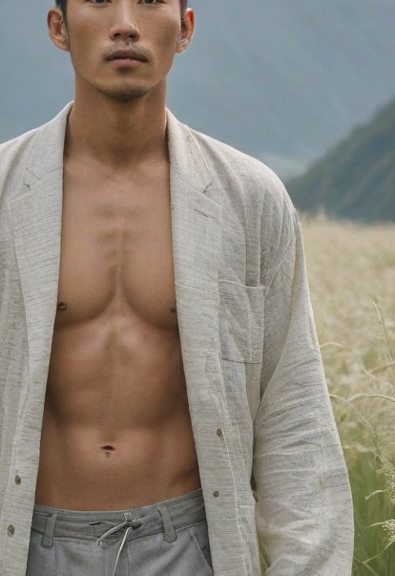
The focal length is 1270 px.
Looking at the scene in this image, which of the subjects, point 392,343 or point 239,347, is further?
point 392,343

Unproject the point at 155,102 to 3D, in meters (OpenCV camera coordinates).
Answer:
(-0.09, -0.40, 2.78)

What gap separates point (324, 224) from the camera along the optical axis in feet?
55.6

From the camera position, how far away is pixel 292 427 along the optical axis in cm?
273

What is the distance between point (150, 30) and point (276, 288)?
0.61 m

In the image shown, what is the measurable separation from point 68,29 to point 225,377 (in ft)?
2.77

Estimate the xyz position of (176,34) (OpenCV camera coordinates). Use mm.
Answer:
(-49, -546, 2822)

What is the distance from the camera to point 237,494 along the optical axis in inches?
102

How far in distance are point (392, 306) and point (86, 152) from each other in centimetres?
503

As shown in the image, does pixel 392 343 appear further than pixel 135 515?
Yes

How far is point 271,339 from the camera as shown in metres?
2.81

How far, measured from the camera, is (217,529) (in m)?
2.53

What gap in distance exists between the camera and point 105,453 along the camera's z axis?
8.51ft

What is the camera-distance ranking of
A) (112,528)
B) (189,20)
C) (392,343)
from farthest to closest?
(392,343)
(189,20)
(112,528)

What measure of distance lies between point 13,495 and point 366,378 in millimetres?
1838

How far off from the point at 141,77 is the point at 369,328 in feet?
7.32

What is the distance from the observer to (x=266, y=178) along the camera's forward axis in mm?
2869

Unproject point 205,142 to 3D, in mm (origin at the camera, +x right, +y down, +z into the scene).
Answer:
(17, -324, 2904)

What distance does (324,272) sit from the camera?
948 centimetres

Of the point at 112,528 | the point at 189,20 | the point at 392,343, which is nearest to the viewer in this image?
the point at 112,528

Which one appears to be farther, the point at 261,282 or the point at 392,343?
the point at 392,343

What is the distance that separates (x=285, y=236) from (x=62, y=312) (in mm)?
534

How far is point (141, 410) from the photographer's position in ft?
8.65
